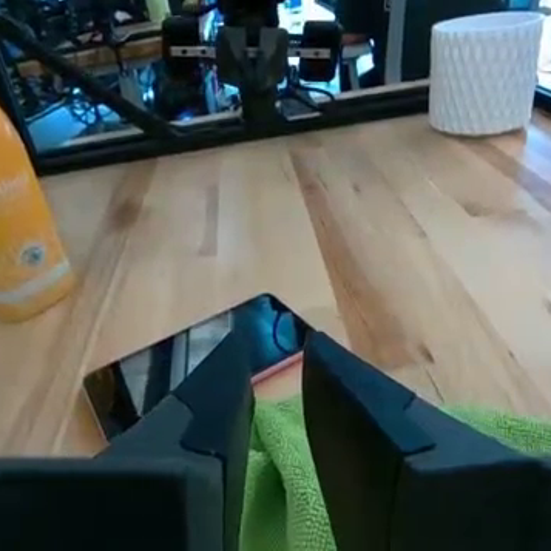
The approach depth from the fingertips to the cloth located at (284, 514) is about 3.1 in.
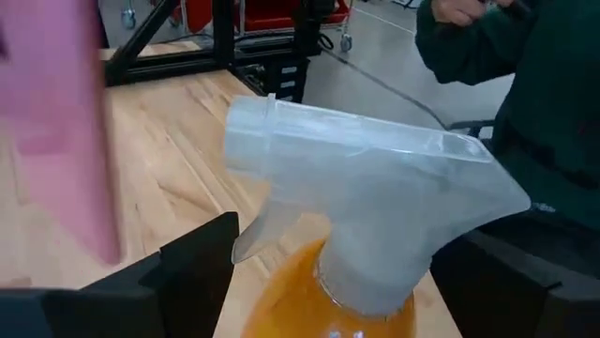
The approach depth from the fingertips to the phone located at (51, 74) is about 0.3 in.
